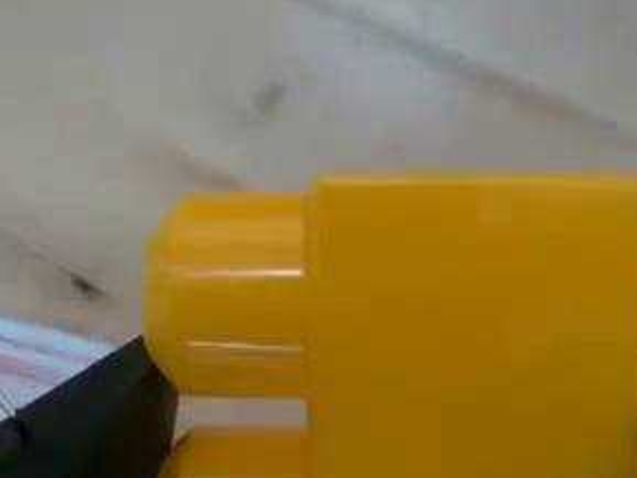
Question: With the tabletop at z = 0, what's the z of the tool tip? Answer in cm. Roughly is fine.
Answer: The drop is 4 centimetres.

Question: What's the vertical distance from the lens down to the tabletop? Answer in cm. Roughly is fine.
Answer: It's 15 centimetres up.

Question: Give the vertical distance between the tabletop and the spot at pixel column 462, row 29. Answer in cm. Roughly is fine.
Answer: It's 0 centimetres up.

